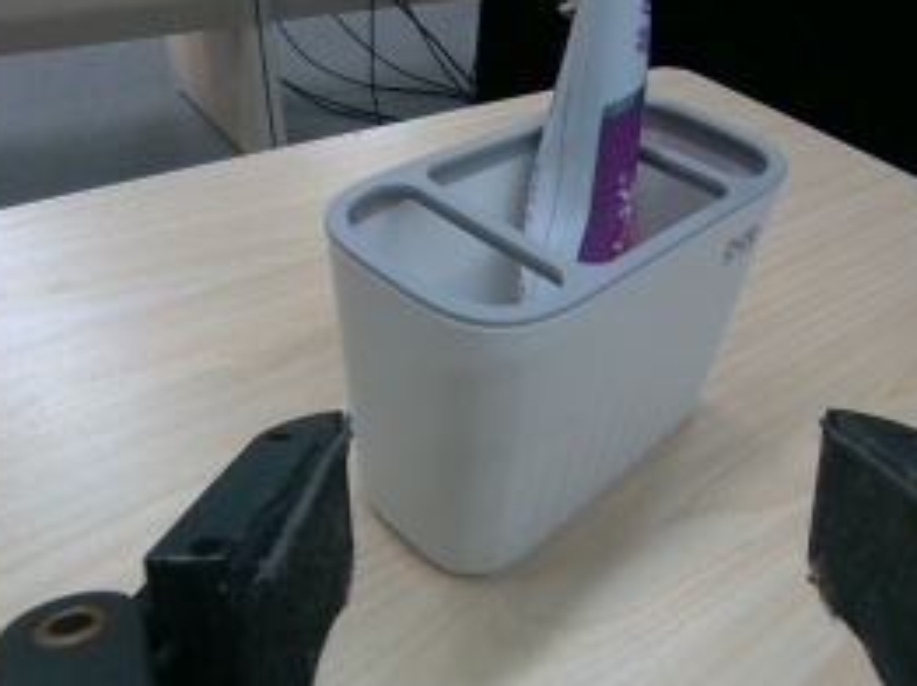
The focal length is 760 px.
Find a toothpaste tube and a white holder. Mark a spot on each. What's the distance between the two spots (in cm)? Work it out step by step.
Toothpaste tube: at (579, 204), depth ≈ 25.0 cm
White holder: at (516, 397), depth ≈ 19.5 cm
Difference across the image ≈ 6.7 cm
Depth difference = 25.0 - 19.5 = 5.5 cm
Distance = √(difference across the image² + depth difference²) = √(6.7² + 5.5²) = 8.7 cm
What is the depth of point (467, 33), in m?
2.161
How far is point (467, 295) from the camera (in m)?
0.257
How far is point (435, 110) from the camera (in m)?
1.996
